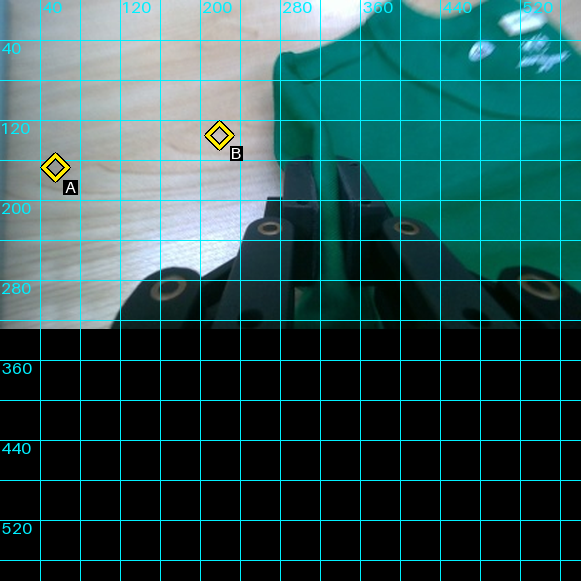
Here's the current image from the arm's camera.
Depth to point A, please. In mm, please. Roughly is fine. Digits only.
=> 122
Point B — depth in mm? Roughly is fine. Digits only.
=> 132
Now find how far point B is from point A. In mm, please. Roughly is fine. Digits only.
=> 68
